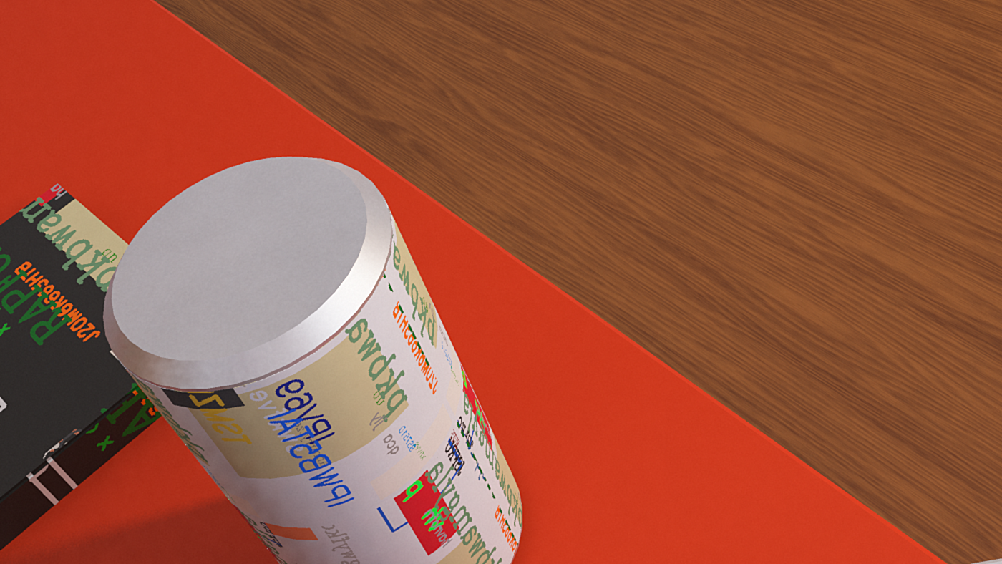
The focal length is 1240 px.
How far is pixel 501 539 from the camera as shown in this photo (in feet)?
1.068

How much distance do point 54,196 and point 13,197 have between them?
0.046 meters

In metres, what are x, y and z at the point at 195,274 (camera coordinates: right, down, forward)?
(-0.065, -0.002, 0.264)

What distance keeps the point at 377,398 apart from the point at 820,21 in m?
1.241

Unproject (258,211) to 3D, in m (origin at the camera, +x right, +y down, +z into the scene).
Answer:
(-0.053, -0.015, 0.272)

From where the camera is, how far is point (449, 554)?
30.8 centimetres

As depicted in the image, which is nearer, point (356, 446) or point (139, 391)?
point (356, 446)

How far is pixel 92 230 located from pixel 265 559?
0.527ft

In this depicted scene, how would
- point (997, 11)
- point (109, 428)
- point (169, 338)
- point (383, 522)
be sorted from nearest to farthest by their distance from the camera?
point (169, 338) → point (383, 522) → point (109, 428) → point (997, 11)

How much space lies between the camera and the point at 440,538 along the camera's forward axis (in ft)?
0.993

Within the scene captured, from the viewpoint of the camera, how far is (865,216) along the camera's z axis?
1195 mm

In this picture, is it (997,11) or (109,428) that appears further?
(997,11)

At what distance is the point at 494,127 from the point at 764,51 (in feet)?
1.034

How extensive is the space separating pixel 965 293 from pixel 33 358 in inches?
35.20

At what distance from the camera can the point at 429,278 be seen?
1.375 feet

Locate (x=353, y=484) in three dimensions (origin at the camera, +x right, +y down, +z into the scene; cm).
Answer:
(-3.3, 4.5, 27.6)

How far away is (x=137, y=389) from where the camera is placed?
398 millimetres

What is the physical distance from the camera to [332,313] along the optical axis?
0.248 metres

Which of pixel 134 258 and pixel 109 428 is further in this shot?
pixel 109 428

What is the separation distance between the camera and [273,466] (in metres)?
0.266

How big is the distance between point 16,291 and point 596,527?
235 mm

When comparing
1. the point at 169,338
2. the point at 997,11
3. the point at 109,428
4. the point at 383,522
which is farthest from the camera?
the point at 997,11

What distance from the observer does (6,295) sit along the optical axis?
445 millimetres
